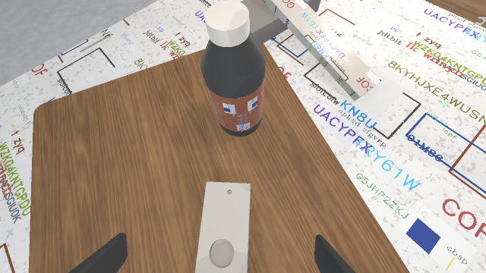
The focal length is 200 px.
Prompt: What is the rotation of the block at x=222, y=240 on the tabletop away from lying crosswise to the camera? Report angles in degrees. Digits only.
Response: 87

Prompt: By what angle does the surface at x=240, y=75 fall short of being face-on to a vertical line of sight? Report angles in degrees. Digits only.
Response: 61

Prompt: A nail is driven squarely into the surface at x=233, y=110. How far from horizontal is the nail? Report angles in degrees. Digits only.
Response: 0

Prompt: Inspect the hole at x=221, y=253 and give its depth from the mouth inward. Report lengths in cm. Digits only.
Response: 1

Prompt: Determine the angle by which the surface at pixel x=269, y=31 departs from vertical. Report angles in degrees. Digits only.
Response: 0

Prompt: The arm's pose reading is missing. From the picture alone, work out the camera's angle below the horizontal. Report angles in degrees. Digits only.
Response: 66

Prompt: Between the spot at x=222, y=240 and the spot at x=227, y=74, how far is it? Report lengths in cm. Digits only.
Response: 15

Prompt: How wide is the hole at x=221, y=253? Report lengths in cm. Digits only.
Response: 2

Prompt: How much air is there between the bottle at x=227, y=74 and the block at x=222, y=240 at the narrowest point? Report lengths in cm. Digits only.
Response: 6

